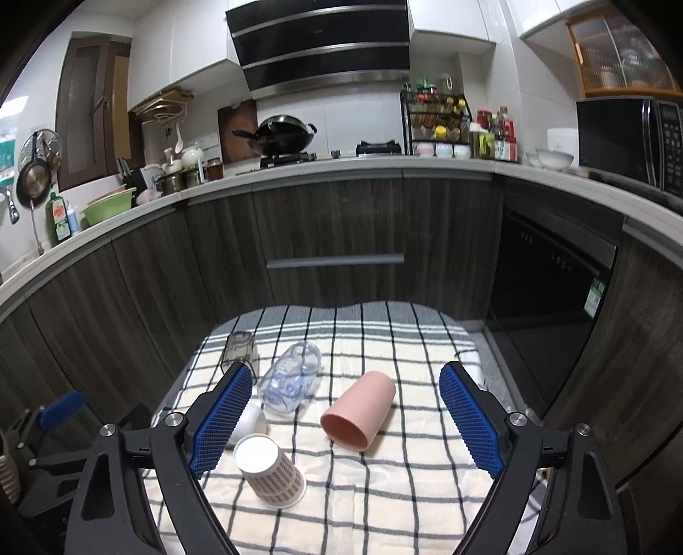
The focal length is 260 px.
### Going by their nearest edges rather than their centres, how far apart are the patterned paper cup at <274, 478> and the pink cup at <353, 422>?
8 cm

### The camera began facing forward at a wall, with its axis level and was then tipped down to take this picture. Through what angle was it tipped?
25 deg

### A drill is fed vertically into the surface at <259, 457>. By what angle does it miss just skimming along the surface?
85 deg

